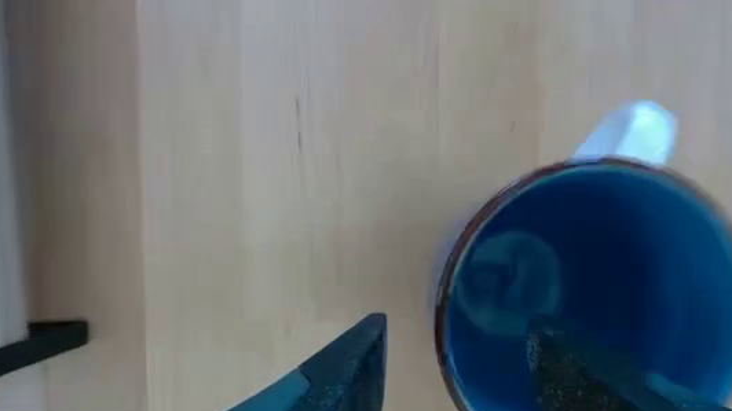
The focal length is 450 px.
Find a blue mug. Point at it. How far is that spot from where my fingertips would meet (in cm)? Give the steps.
Where the fingertips would meet: pixel (455, 330), depth ≈ 11.0 cm
Blue mug: pixel (600, 246), depth ≈ 17.7 cm
Forward = object depth - fingertip depth = 17.7 - 11.0 = 6.7 cm
Right of the fingertips ≈ 6.4 cm
Down from the fingertips ≈ -2.1 cm
Straight-line distance = sqrt(forward^2 + right^2 + down^2) = sqrt(6.7^2 + 6.4^2 + (-2.1)^2) = 9.5 cm
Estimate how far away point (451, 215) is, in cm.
21.4
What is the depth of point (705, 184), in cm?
22.0
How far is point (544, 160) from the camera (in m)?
0.215
